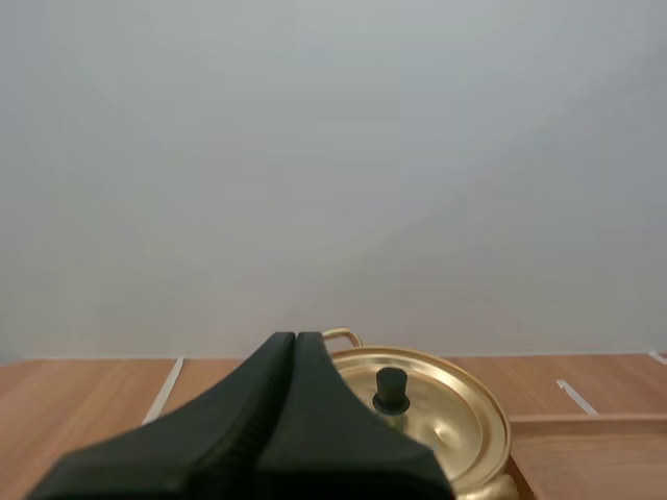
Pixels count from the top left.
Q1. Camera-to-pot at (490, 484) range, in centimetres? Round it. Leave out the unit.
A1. 25

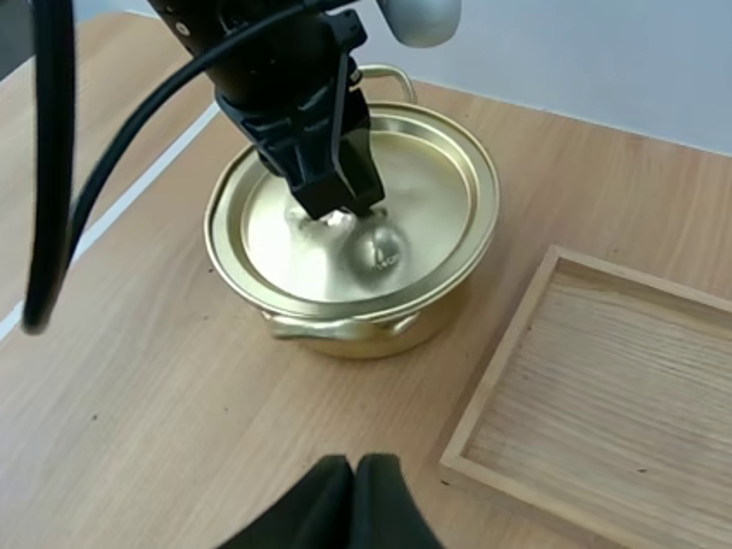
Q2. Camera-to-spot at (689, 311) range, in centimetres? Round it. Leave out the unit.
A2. 38

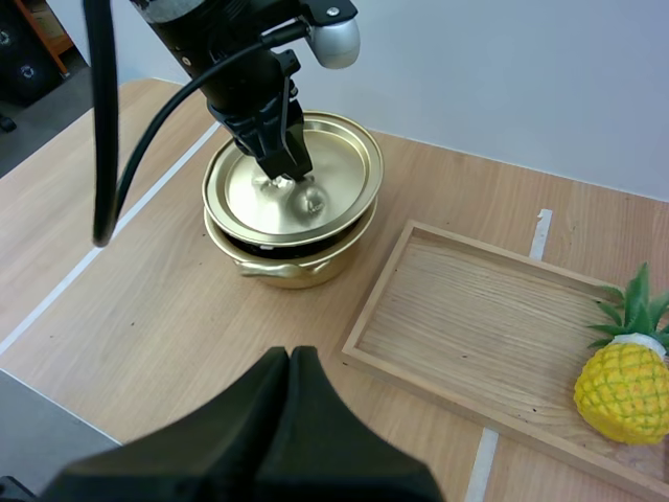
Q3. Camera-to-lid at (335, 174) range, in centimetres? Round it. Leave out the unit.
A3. 37

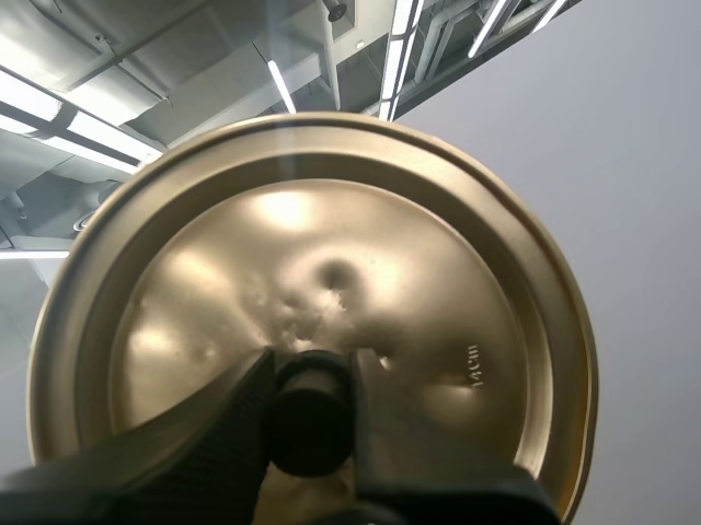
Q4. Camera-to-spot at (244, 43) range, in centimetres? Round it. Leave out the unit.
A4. 232

